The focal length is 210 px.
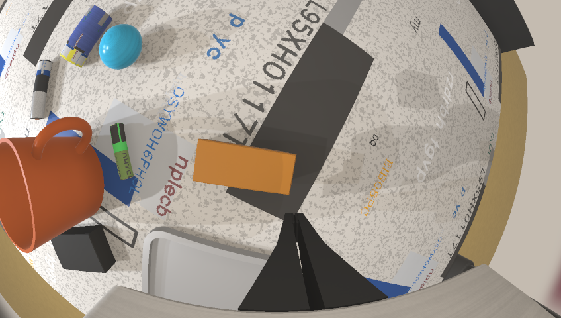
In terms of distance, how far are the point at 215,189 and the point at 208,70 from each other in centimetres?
10.6

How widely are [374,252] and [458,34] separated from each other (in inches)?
15.38

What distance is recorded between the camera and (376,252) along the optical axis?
21.5 cm

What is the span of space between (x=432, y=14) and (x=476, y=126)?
20.2 cm

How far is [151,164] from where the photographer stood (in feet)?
0.54

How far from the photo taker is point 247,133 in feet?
0.58

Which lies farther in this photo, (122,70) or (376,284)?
(376,284)

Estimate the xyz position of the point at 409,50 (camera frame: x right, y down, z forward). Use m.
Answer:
(0.164, -0.138, 0.202)

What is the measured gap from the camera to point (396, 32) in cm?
19.6

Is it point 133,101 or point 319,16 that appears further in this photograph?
point 319,16

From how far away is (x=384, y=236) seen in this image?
0.21 metres

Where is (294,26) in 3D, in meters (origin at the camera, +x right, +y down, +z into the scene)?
(0.013, -0.130, 0.175)

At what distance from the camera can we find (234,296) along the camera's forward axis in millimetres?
185

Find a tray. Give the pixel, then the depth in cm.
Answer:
(198, 269), 17.5 cm

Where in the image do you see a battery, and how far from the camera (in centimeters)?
[121, 151], 14.5 centimeters

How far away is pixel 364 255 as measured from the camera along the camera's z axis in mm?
212

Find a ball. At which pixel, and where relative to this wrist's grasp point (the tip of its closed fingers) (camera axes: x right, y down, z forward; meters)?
[120, 46], offset (-0.138, -0.136, -0.028)

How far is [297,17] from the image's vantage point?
0.17 m

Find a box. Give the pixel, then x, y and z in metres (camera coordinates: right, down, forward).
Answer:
(84, 249), at (-0.200, 0.092, 0.128)

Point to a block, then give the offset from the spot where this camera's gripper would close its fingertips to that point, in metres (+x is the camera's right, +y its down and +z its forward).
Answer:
(243, 167), offset (-0.034, -0.040, -0.005)

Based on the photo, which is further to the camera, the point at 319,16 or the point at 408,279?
the point at 408,279

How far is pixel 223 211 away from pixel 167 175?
61 mm

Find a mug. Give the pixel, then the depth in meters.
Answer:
(63, 182), 0.096 meters
